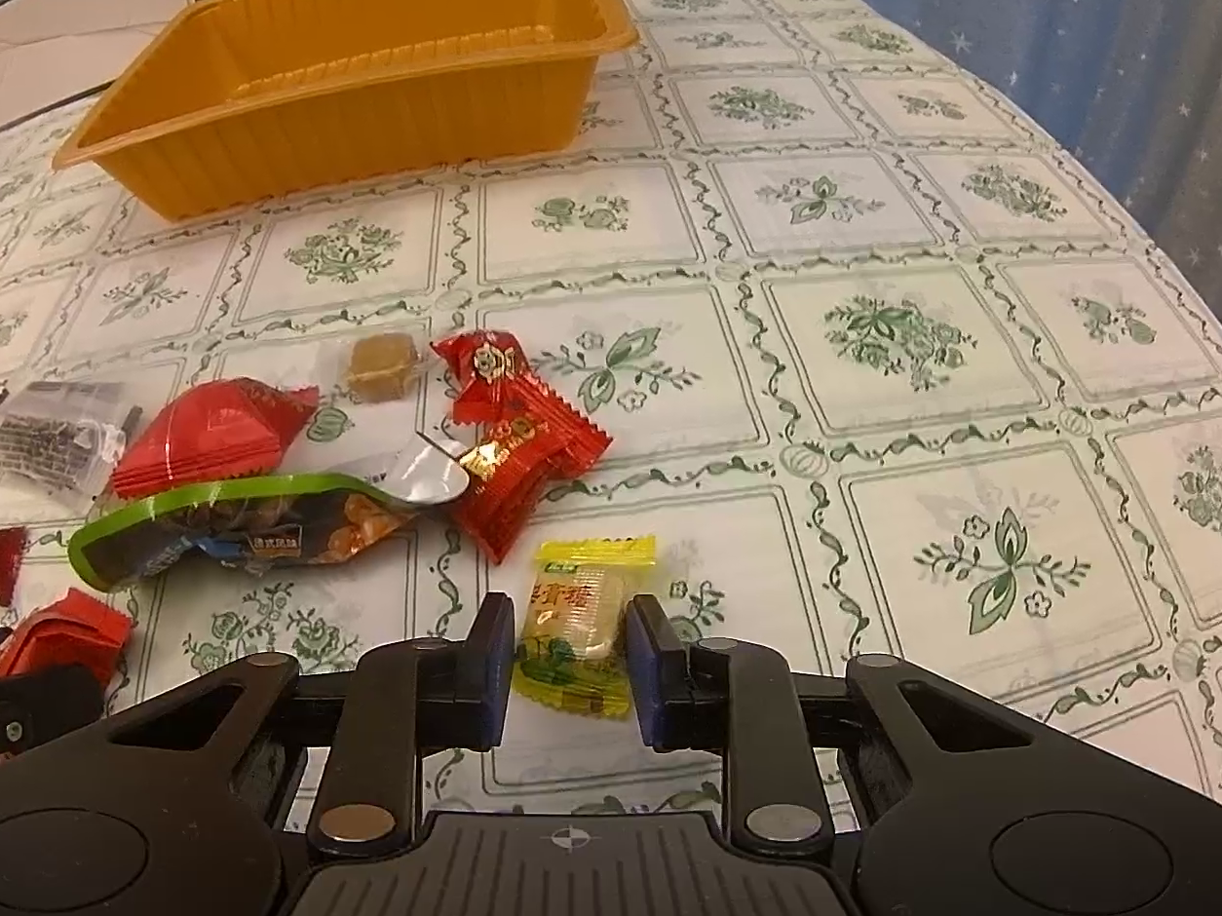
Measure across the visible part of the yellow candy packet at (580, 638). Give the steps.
Real size ≈ 4.2 cm
Edge pixels: (568, 710), (598, 538)
Size in the image = sqrt((598 - 568)^2 + (710 - 538)^2) = 175 px
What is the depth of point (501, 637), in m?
0.110
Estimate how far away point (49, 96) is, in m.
0.485
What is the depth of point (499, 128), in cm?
29.6
